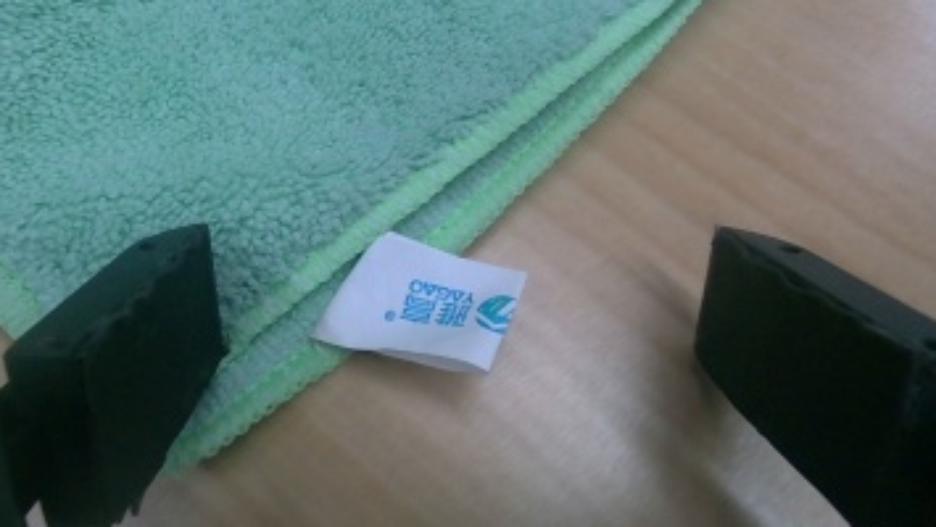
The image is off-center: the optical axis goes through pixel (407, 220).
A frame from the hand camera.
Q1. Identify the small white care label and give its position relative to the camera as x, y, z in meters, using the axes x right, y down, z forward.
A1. [0.003, 0.015, 0.099]

